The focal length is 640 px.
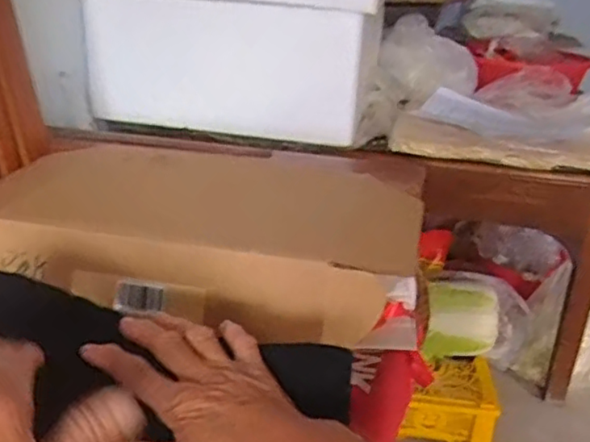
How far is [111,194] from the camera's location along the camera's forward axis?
0.839m

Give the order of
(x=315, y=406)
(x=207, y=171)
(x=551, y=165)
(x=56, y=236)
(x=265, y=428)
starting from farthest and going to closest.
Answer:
(x=551, y=165), (x=207, y=171), (x=56, y=236), (x=315, y=406), (x=265, y=428)

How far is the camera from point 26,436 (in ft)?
0.885

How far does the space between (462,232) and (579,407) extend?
47.9cm

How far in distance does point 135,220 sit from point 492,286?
778 mm

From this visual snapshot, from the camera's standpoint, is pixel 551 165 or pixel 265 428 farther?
pixel 551 165

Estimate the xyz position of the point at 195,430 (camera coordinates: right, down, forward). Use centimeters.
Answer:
(-6.0, 12.6, 38.3)

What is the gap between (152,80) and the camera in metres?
1.203

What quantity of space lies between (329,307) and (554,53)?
1.125 m

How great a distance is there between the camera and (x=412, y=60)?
1320mm

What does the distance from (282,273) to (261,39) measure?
66.3 cm

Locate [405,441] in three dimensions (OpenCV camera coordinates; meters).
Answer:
(0.201, 0.402, 1.161)

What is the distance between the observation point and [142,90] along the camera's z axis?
120.8 cm

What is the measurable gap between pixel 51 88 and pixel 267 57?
37.8cm

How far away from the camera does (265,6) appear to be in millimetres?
1086

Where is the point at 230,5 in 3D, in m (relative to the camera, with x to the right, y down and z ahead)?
(-0.111, -0.372, 1.098)

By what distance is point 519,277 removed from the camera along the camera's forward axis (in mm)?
1430

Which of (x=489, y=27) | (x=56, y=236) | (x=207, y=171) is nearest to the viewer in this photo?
(x=56, y=236)

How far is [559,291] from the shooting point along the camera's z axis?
1.257 meters

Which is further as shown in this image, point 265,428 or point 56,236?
point 56,236

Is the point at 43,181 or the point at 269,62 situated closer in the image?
the point at 43,181

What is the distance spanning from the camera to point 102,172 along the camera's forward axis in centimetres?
82.9

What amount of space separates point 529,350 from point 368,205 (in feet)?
2.223
